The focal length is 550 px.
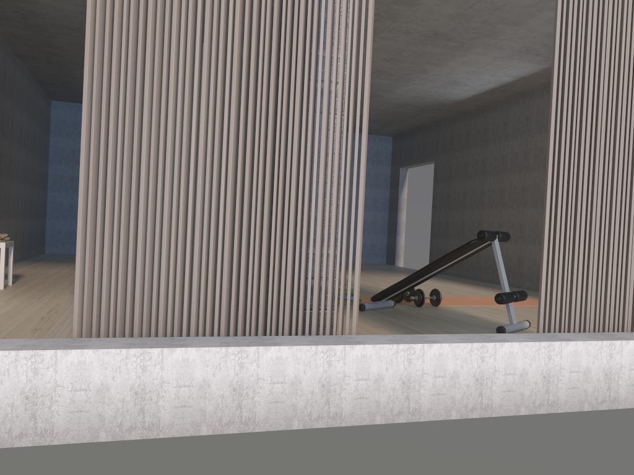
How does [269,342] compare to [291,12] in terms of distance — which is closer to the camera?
[269,342]

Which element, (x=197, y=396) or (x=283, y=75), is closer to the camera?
(x=197, y=396)

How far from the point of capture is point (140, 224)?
2046 mm

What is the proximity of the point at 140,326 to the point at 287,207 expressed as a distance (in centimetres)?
73

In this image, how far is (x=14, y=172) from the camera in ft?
24.3

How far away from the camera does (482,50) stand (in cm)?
609

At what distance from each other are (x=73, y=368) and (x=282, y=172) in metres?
1.03

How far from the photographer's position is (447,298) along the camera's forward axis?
6033mm

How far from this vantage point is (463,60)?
21.2 feet

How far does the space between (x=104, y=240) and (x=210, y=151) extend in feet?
1.68

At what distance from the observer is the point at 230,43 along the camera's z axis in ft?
6.95

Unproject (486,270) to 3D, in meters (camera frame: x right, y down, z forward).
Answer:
(2.61, 0.51, 8.43)

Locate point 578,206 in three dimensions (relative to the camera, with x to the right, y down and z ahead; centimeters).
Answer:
(126, -15, 264)

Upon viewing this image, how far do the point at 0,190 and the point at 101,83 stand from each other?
18.6 feet

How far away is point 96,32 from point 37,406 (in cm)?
131

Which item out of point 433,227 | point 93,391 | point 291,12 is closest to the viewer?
point 93,391

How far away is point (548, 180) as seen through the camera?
259 centimetres

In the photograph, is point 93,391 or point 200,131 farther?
point 200,131

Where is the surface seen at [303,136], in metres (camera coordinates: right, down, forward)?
(-0.05, -0.41, 2.22)

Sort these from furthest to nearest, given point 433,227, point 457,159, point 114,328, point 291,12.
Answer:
point 433,227 → point 457,159 → point 291,12 → point 114,328

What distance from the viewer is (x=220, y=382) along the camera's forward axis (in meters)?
1.94

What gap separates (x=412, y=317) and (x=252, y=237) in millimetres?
2683

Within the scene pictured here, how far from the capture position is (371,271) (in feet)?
31.0
